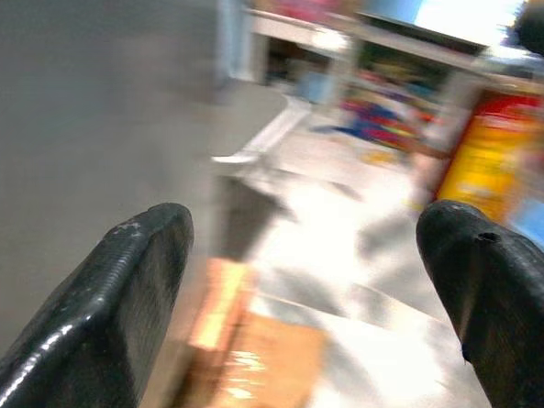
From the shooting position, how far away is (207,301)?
723mm

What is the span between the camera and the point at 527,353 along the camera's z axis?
61 mm

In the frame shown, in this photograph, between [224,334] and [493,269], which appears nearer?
[493,269]

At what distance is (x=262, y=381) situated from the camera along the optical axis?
80.3 centimetres

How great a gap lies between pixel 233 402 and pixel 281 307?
250 millimetres

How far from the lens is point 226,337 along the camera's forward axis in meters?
0.73

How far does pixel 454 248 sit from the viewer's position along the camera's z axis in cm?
8.2

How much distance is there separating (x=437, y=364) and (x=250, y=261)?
1.761ft

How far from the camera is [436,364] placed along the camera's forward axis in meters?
0.91

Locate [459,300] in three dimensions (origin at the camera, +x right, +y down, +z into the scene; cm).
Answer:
(4.1, 2.1, 8.1)

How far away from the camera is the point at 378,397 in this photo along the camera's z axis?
32.59 inches

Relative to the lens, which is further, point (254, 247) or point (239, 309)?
point (254, 247)

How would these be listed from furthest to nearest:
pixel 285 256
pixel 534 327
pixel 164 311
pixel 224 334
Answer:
1. pixel 285 256
2. pixel 224 334
3. pixel 164 311
4. pixel 534 327

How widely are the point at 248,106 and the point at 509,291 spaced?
85.1cm

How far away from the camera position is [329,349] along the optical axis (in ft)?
2.92

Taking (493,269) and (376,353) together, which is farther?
(376,353)

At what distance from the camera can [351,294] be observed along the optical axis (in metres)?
1.01

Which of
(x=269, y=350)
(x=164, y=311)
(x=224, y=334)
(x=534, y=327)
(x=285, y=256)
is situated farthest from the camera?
(x=285, y=256)

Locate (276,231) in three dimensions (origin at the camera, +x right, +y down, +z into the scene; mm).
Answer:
(14, 83, 1134)

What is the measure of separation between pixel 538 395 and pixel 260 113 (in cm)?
84.3

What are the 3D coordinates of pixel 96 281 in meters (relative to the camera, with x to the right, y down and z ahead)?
(-0.029, 0.013, 0.063)

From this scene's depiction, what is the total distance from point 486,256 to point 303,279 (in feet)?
3.19

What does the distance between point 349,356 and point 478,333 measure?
2.925ft
